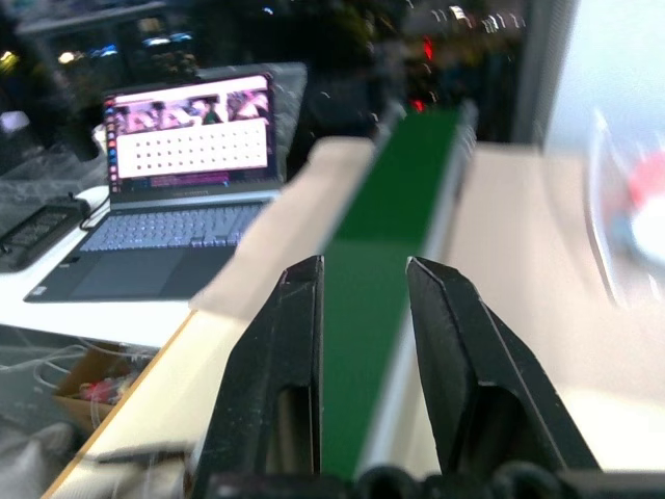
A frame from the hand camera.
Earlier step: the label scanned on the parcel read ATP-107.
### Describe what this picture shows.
Two black gripper fingers point over a long green strip like a conveyor belt on a beige-covered table, with an open laptop to the left and a dark window behind.

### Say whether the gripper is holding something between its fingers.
No, there is nothing held between the fingers.

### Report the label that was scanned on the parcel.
ATP-107

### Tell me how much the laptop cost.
Can't tell from the photo.

### For this image, determine the depth of the beige table at (509, 270).
That's 38.1 cm.

### How much distance lies between the spot at pixel (122, 317) and the green conveyor belt at (400, 177), point to point?
~36.8 cm

### How much distance separates the camera from the spot at pixel (575, 325)?
Close to 32.6 cm.

### Is the green conveyor belt at (400, 177) further away from the camera than the open laptop at (178, 167)? Return a boolean.
false

